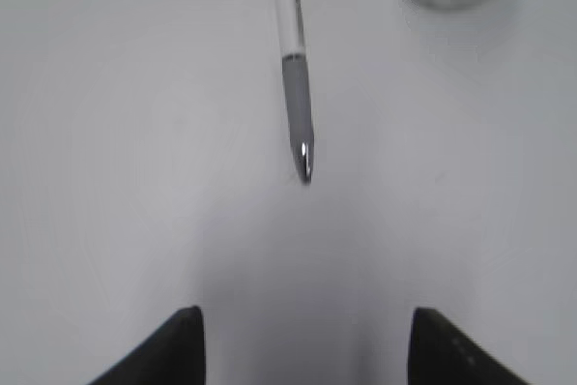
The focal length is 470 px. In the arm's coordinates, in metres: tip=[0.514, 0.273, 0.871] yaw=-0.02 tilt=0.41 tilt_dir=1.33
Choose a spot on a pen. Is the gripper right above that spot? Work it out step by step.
Pen: at (297, 87)
Spot straight below the gripper: (283, 299)
Error right in the picture ~ 0.005 m
Error up in the picture ~ 0.094 m
Picture right, in the arm's axes = (cos(yaw), sin(yaw)) = (cos(-0.02), sin(-0.02)) = (1.000, -0.020)
Picture up, in the arm's axes = (-sin(yaw), cos(yaw)) = (0.020, 1.000)
Move = error right * picture right + error up * picture up = 0.005 * (1.000, -0.020) + 0.094 * (0.020, 1.000) = (0.007, 0.094) m
New position = tip + move = (0.514, 0.273) + (0.007, 0.094) = (0.521, 0.367) m
Length of the move = sqrt(0.007**2 + 0.094**2) = 0.094 m
Lined up (within 0.02 m)? 0.094 >= 0.02, so no
